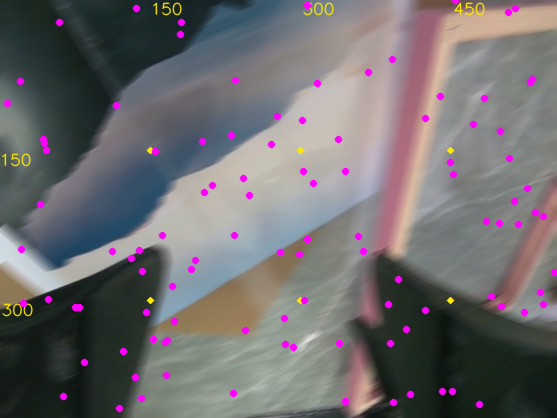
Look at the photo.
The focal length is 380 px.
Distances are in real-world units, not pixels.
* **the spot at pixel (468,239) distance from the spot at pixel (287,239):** 267 millimeters
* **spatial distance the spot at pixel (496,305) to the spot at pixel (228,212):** 531 millimeters
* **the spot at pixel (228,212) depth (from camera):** 268 millimeters
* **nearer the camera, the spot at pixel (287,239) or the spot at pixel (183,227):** The spot at pixel (183,227)
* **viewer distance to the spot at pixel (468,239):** 453 millimeters
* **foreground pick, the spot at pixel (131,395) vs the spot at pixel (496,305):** The spot at pixel (131,395)
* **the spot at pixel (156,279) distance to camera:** 139 millimeters
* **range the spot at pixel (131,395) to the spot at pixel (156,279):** 39 millimeters
